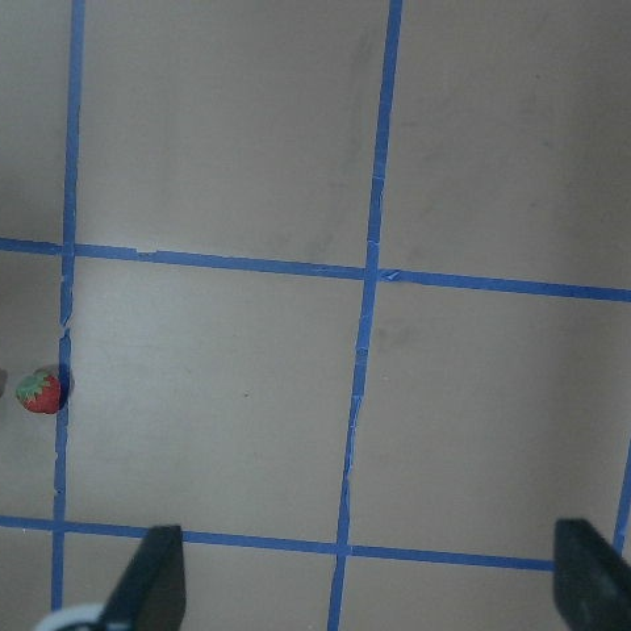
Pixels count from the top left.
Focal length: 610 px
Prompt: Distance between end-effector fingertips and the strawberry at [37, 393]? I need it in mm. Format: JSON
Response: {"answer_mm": 393}

